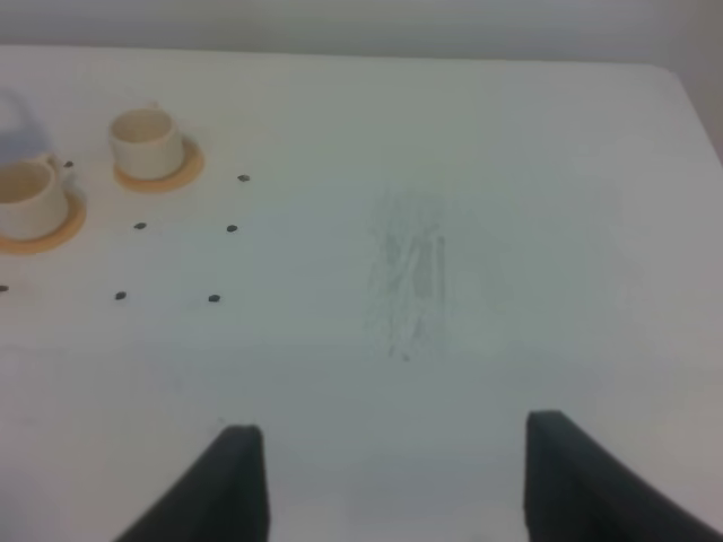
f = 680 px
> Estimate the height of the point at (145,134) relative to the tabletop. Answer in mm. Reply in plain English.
Its height is 25 millimeters.
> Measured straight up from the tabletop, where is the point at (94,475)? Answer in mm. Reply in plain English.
Its height is 0 millimeters.
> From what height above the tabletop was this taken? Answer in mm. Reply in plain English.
It's 350 millimeters up.
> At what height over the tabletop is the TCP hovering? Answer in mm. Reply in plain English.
The tips are 242 millimeters up.
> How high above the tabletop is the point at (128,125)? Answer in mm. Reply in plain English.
It's 32 millimeters up.
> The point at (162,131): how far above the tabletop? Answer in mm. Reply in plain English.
Its height is 27 millimeters.
